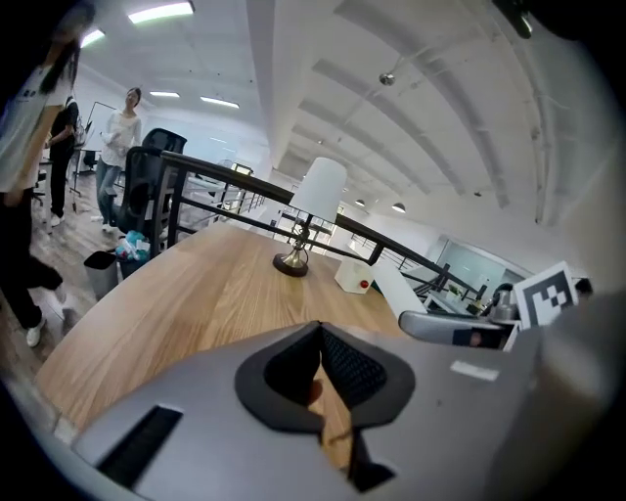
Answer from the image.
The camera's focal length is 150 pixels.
Question: Distance of the point at (255, 118) from camera < 2 m? Return a boolean.
Answer: False

Question: Distance of the point at (197, 140) from camera < 1.5 m? Return a boolean.
Answer: False

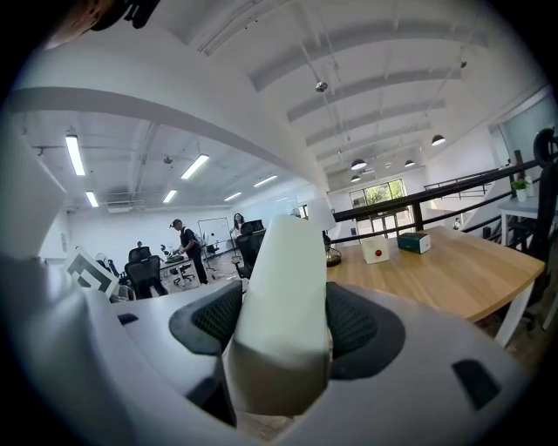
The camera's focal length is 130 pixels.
Question: Distance of the point at (210, 167) from camera < 10 m? Return a boolean.
Answer: True

Question: Distance of the point at (227, 212) from camera < 9 m? Return a boolean.
Answer: True

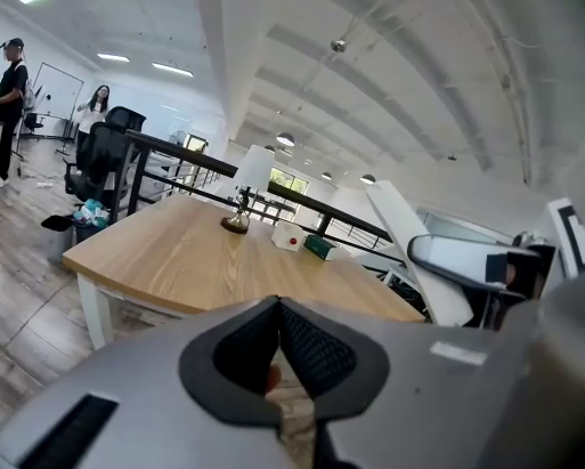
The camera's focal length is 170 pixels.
Question: Distance of the point at (292, 154) from camera < 4 m? Return a boolean.
Answer: False

Question: Distance of the point at (303, 114) from camera < 2.9 m? Return a boolean.
Answer: False

